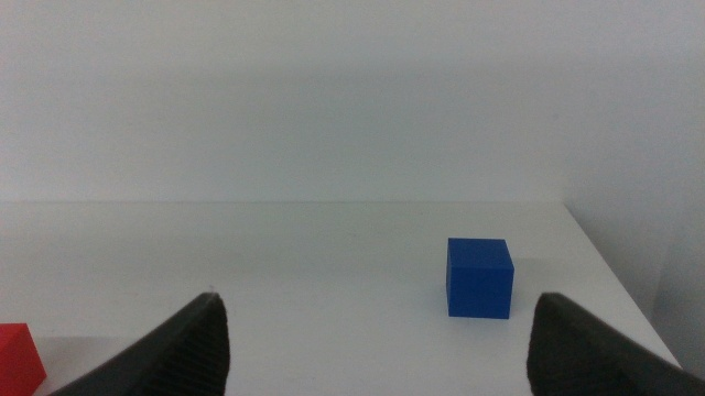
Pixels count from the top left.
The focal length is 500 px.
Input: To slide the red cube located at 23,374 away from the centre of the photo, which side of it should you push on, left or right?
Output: right
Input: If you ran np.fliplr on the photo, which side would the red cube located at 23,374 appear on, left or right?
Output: right
